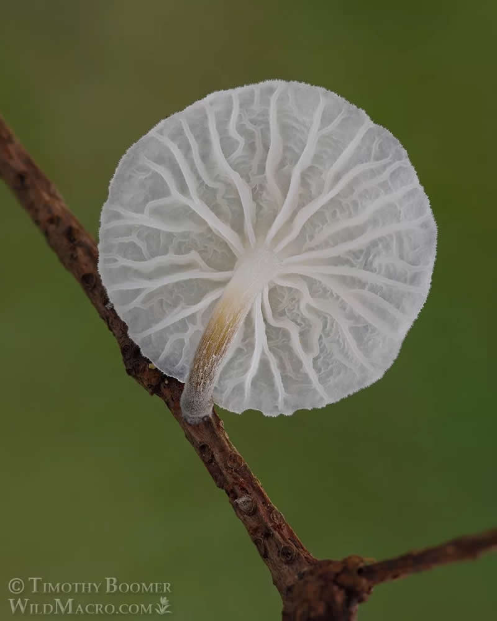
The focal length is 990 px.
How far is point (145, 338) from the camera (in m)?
0.036
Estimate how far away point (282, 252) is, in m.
0.035
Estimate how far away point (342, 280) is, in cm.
3.5
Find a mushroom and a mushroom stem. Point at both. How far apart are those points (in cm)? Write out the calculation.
Mushroom: pixel (268, 249), depth: about 3.5 cm
Mushroom stem: pixel (224, 330), depth: about 3.4 cm
Difference in the image plane: about 0.3 cm
Depth difference = 3.5 - 3.4 = 0.1 cm
Distance = sqrt(difference in the image plane^2 + depth difference^2) = sqrt(0.3^2 + 0.1^2) = 0.3 cm
